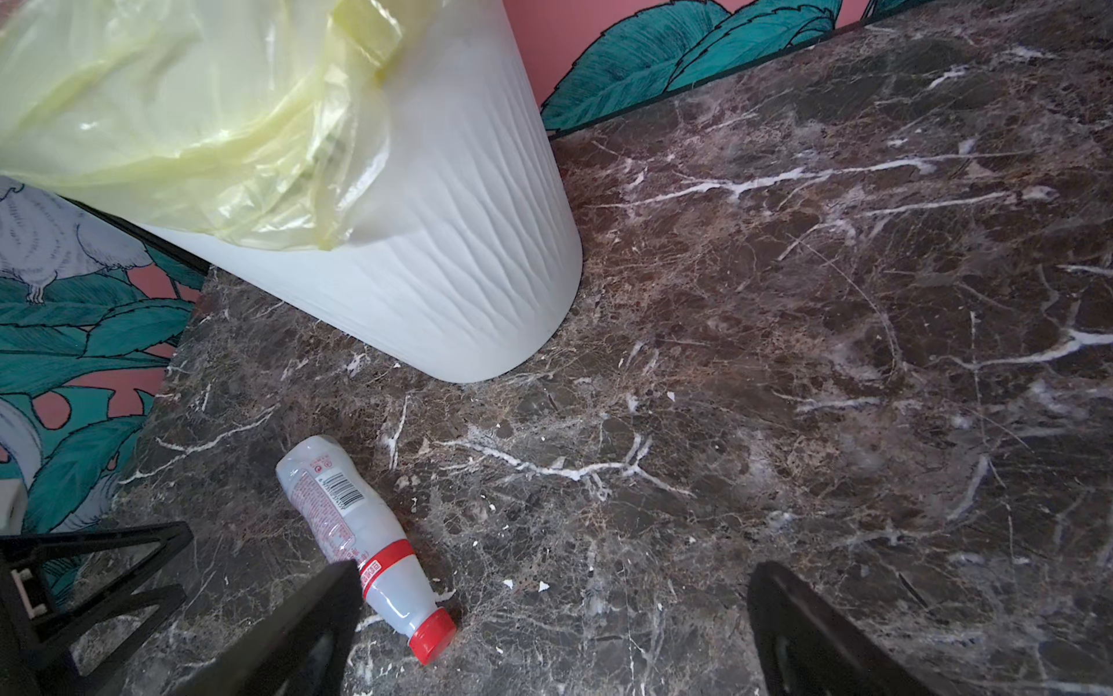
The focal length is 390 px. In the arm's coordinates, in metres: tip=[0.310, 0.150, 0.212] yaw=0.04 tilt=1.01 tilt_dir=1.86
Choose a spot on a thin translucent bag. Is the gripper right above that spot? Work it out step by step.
Thin translucent bag: at (195, 114)
Where the gripper would land: (667, 585)
Offset right in the picture ≈ -0.108 m
Offset up in the picture ≈ 0.134 m
Picture right, in the arm's axes = (cos(yaw), sin(yaw)) = (cos(0.04), sin(0.04)) = (0.999, 0.040)
Picture up, in the arm's axes = (-sin(yaw), cos(yaw)) = (-0.040, 0.999)
Move = offset right × picture right + offset up × picture up = -0.108 × (0.999, 0.040) + 0.134 × (-0.040, 0.999) = (-0.113, 0.130) m
Goal = tip + move = (0.310, 0.150) + (-0.113, 0.130) = (0.197, 0.280) m
Length of the move = √((-0.113)² + 0.130²) = 0.172 m
Lined up (within 0.02 m)? 0.172 ≥ 0.02, so no
